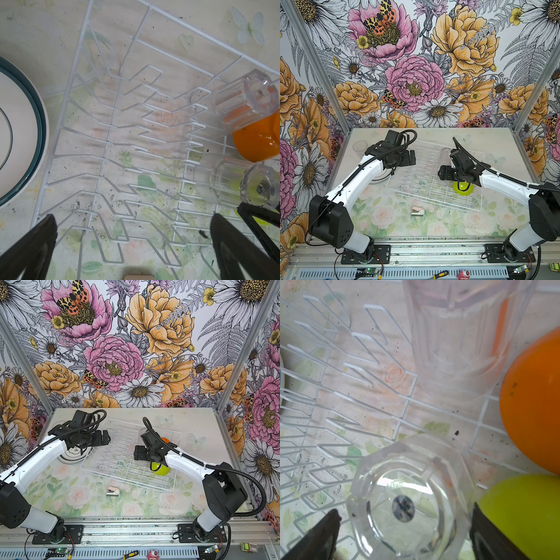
distance, fingertips to the lime bowl at (548, 515):
9.1 cm.
